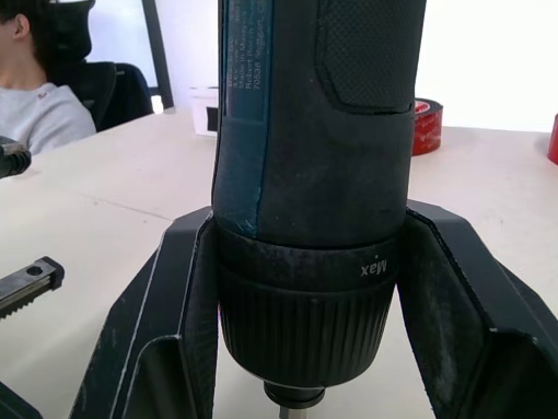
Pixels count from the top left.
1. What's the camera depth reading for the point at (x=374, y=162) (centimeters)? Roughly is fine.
7 cm from the camera.
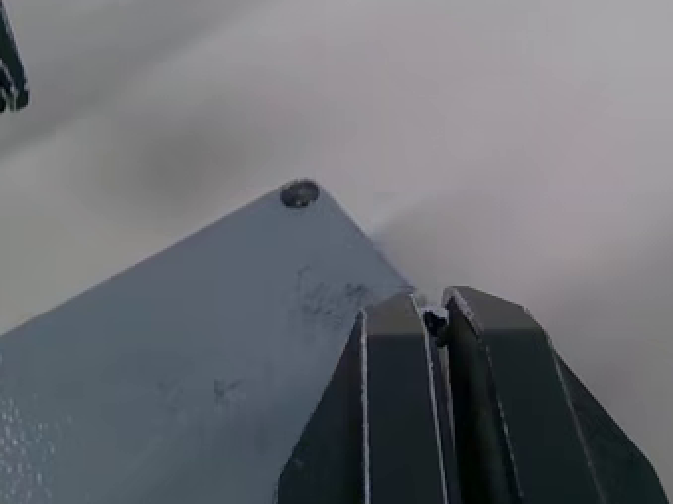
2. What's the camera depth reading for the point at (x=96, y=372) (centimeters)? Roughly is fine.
13 cm from the camera.
